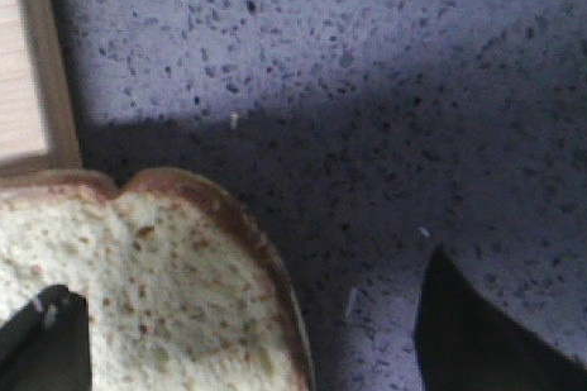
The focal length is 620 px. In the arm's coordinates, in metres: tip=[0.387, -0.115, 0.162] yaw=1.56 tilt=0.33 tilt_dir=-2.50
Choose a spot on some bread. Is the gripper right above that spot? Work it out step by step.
Bread: at (205, 385)
Spot straight below the gripper: (270, 290)
Error right in the image ≈ -0.016 m
Error up in the image ≈ -0.022 m
Image right, in the arm's axes = (cos(yaw), sin(yaw)) = (cos(1.56), sin(1.56)) = (0.011, 1.000)
Image up, in the arm's axes = (-sin(yaw), cos(yaw)) = (-1.000, 0.011)
Move = error right * image right + error up * image up = -0.016 * (0.011, 1.000) + (-0.022) * (-1.000, 0.011) = (0.022, -0.016) m
Goal = tip + move = (0.387, -0.115) + (0.022, -0.016) = (0.409, -0.131) m
Length of the move = sqrt(0.022^2 + (-0.016)^2) = 0.027 m
Lined up (within 0.02 m)? 0.027 >= 0.02, so no
